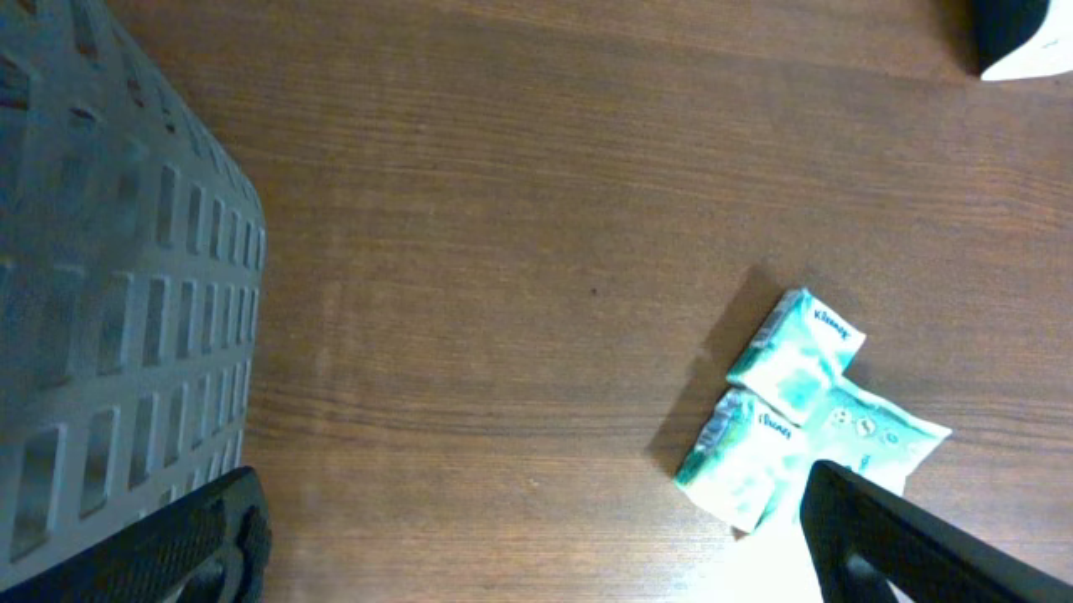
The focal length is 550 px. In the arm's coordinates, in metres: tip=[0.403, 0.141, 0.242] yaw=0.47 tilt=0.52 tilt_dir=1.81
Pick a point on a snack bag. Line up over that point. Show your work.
Snack bag: at (802, 349)
Where the gripper would land: (483, 375)
Error right in the picture ≈ 0.200 m
Error up in the picture ≈ 0.018 m
Picture right, in the arm's axes = (cos(yaw), sin(yaw)) = (cos(0.47), sin(0.47)) = (0.892, 0.453)
Picture up, in the arm's axes = (-sin(yaw), cos(yaw)) = (-0.453, 0.892)
Move = error right × picture right + error up × picture up = 0.200 × (0.892, 0.453) + 0.018 × (-0.453, 0.892) = (0.170, 0.107) m
Goal = tip + move = (0.403, 0.141) + (0.170, 0.107) = (0.573, 0.248) m
Length of the move = √(0.170² + 0.107²) = 0.201 m
Lined up before the move (within 0.02 m)? 0.201 ≥ 0.02, so no
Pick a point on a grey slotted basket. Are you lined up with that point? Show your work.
Grey slotted basket: at (131, 218)
Where the gripper would land: (483, 375)
Error right in the picture ≈ -0.104 m
Error up in the picture ≈ 0.057 m
Picture right, in the arm's axes = (cos(yaw), sin(yaw)) = (cos(0.47), sin(0.47)) = (0.892, 0.453)
Picture up, in the arm's axes = (-sin(yaw), cos(yaw)) = (-0.453, 0.892)
Move = error right × picture right + error up × picture up = -0.104 × (0.892, 0.453) + 0.057 × (-0.453, 0.892) = (-0.119, 0.004) m
Goal = tip + move = (0.403, 0.141) + (-0.119, 0.004) = (0.284, 0.145) m
Length of the move = √((-0.119)² + 0.004²) = 0.119 m
Lined up (within 0.02 m)? 0.119 ≥ 0.02, so no
